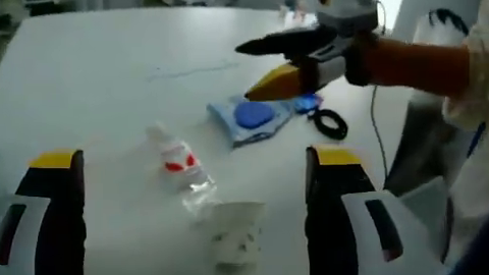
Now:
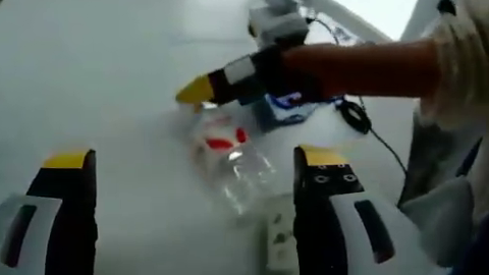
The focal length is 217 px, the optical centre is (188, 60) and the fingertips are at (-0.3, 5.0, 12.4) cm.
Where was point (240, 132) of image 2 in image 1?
[189, 157]
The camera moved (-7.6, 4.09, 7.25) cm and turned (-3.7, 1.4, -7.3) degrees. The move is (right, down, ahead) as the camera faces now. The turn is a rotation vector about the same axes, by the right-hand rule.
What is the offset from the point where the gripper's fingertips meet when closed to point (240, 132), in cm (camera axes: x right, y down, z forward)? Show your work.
Match in image 1: (189, 157)
Lens distortion: small
Without the rotation = (189, 157) rotated by (3.7, -1.4, 7.3) degrees = (173, 140)
Shift in x = 173 − 240 = -67 px
Pixels from centre = 173 − 188 = -15 px
Depth = (focal length × move right − pixels from centre × move ahead) ÷ shift = (217 × (-7.6) − (-15) × 7.25) ÷ (-67) = (-1649.2 − (-108.75)) ÷ (-67) = -1540.45 ÷ (-67) = 23.0 cm
Right of the camera ≈ 5.8 cm
Down from the camera ≈ 8.2 cm
From the fingertips = (right, down, depth) − fingertips = (5.8, 8.2, 23.0) − (-0.3, 5.0, 12.4) = (6.1, 3.2, 10.6) cm
Between the fingers? no
